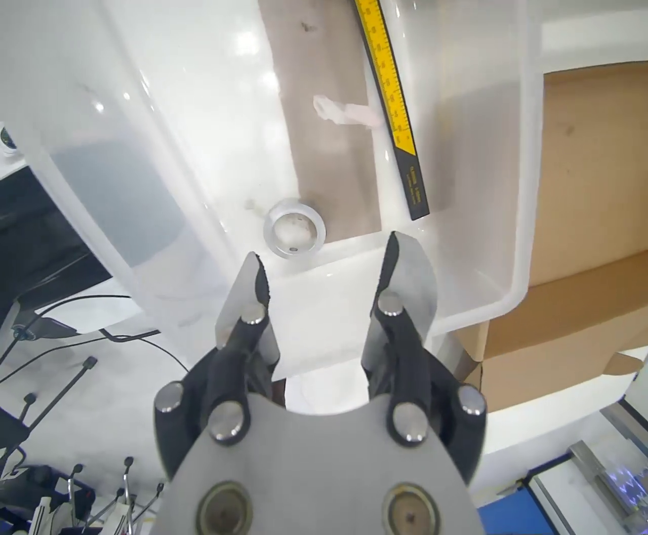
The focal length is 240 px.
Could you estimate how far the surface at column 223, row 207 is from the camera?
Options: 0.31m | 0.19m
0.19m
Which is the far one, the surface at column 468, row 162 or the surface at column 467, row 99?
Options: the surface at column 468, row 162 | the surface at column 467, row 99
the surface at column 468, row 162
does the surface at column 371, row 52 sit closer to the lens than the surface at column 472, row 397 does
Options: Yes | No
No
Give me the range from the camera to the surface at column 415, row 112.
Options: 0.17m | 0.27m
0.17m
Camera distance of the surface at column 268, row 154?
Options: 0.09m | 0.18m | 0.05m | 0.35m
0.18m
